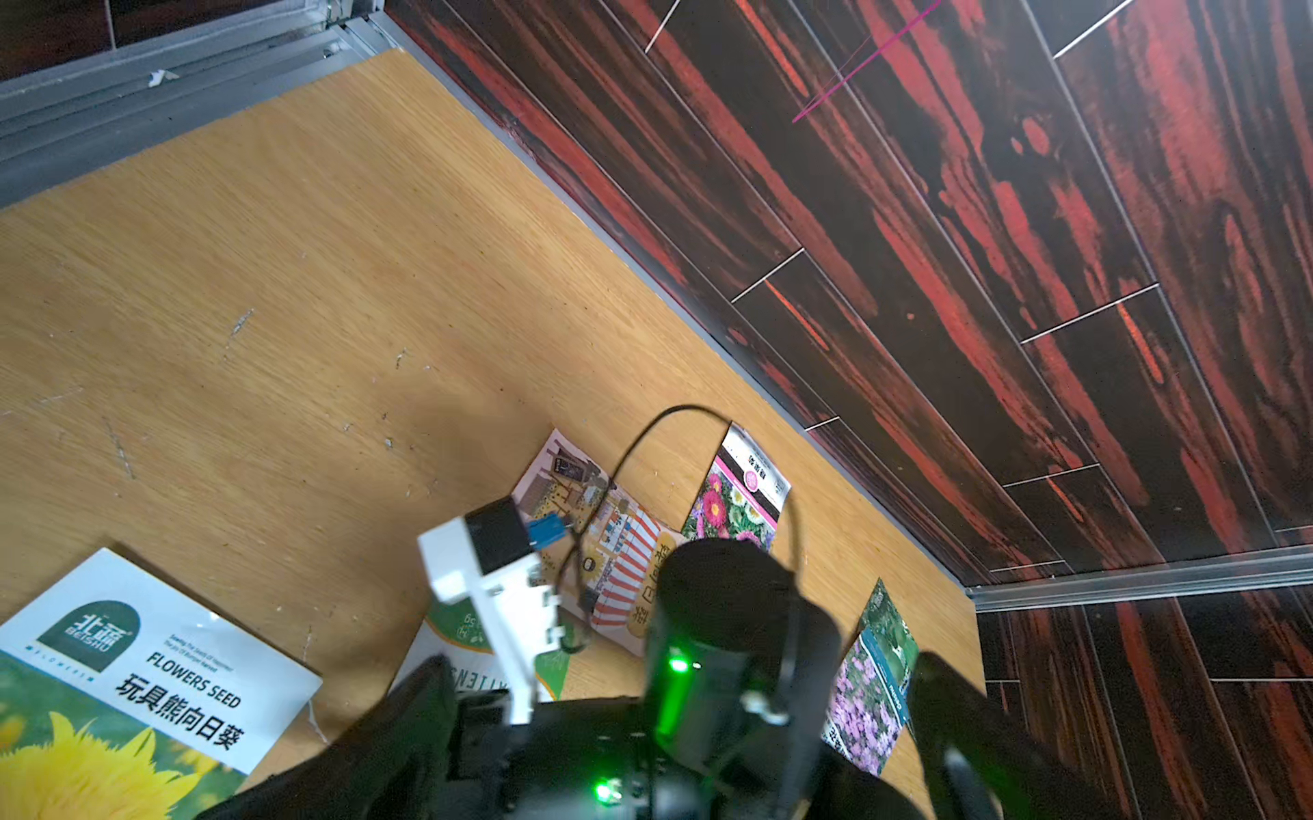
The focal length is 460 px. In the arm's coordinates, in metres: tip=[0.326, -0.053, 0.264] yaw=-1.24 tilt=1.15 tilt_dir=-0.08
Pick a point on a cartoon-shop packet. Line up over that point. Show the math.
Cartoon-shop packet: pixel (610, 540)
Where the gripper would land: (375, 690)
Offset right in the picture ≈ 0.148 m
Offset up in the picture ≈ 0.106 m
Picture right, in the arm's axes = (cos(yaw), sin(yaw)) = (cos(-1.24), sin(-1.24)) = (0.325, -0.946)
Picture up, in the arm's axes = (-sin(yaw), cos(yaw)) = (0.946, 0.325)
Move = offset right × picture right + offset up × picture up = 0.148 × (0.325, -0.946) + 0.106 × (0.946, 0.325) = (0.148, -0.106) m
New position = tip + move = (0.326, -0.053) + (0.148, -0.106) = (0.474, -0.159) m
Length of the move = √(0.148² + (-0.106)²) = 0.182 m
Already lined up (within 0.02 m)? 0.182 ≥ 0.02, so no
